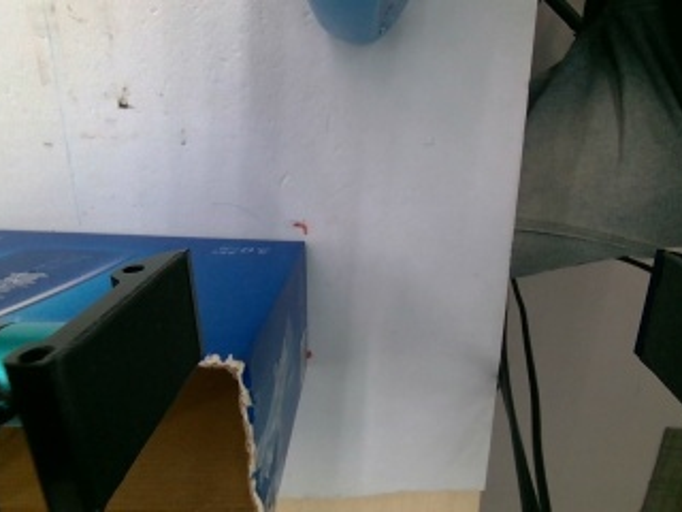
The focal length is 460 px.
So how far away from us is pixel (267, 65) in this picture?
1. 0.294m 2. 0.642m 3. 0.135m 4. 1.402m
1
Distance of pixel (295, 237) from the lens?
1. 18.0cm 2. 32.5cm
2
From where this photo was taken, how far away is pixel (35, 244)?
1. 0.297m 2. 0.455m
1
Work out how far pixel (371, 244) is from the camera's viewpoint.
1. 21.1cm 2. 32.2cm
2
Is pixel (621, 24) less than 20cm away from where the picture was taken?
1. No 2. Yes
1
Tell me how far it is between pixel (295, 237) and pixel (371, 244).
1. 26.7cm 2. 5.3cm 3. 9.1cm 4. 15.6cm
2
